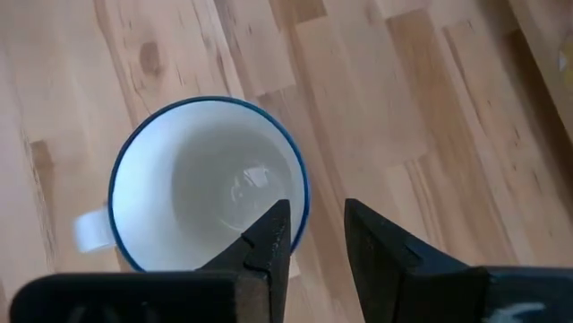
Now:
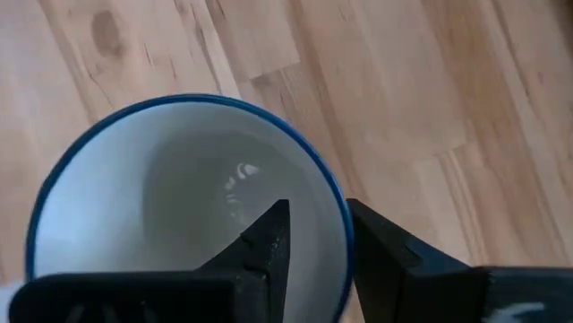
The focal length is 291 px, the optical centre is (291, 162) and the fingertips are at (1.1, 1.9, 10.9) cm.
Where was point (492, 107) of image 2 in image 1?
[449, 124]
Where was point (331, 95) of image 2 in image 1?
[319, 111]
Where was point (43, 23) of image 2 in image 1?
[104, 48]
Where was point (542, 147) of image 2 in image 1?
[490, 158]
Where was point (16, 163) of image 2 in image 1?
[75, 157]
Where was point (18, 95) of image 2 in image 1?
[79, 103]
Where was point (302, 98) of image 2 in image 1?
[296, 112]
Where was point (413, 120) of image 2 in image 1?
[384, 133]
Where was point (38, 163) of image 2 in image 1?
[91, 158]
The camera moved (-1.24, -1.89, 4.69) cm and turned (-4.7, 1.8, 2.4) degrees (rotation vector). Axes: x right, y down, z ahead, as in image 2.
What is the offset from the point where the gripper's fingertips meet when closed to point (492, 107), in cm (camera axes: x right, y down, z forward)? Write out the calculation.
Match in image 1: (449, 124)
Lens distortion: small
With the camera's turn undone = (449, 124) rotated by (4.7, -1.8, -2.4) degrees = (437, 94)
Parallax in x = 437 − 492 = -55 px
Pixels from centre = 437 − 291 = 146 px
Depth = (focal length × move right − pixels from centre × move ahead) / parallax = (291 × (-1.24) − 146 × 4.69) / (-55) = (-360.84 − 684.74) / (-55) = -1045.58 / (-55) = 19.0 cm
Right of the camera = (x − centre x) × depth / focal length = (492 − 291) × 19.0 / 291 = 13.1 cm
Down from the camera = (y − centre y) × depth / focal length = (107 − 162) × 19.0 / 291 = -3.6 cm
Offset = (right, down, depth) − fingertips = (13.1, -3.6, 19.0) − (1.1, 1.9, 10.9) = (12.0, -5.5, 8.1) cm
Between the fingers? no
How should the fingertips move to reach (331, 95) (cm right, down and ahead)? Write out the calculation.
Match in image 1: (319, 111)
Lens distortion: small
With the camera's turn undone = (319, 111) rotated by (4.7, -1.8, -2.4) degrees = (308, 85)
Parallax in x = 308 − 331 = -23 px
Pixels from centre = 308 − 291 = 17 px
Depth = (focal length × move right − pixels from centre × move ahead) / parallax = (291 × (-1.24) − 17 × 4.69) / (-23) = (-360.84 − 79.73) / (-23) = -440.57 / (-23) = 19.2 cm
Right of the camera = (x − centre x) × depth / focal length = (331 − 291) × 19.2 / 291 = 2.6 cm
Down from the camera = (y − centre y) × depth / focal length = (95 − 162) × 19.2 / 291 = -4.4 cm
Offset = (right, down, depth) − fingertips = (2.6, -4.4, 19.2) − (1.1, 1.9, 10.9) = (1.5, -6.3, 8.3) cm
Between the fingers? no
